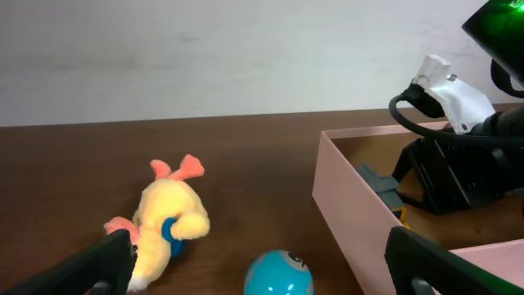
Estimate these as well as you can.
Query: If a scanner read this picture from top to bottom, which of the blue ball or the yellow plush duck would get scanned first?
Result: the yellow plush duck
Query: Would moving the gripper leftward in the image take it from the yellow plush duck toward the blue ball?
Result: no
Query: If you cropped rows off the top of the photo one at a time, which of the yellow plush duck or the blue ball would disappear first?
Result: the yellow plush duck
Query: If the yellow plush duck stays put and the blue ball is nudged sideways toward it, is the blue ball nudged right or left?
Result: left
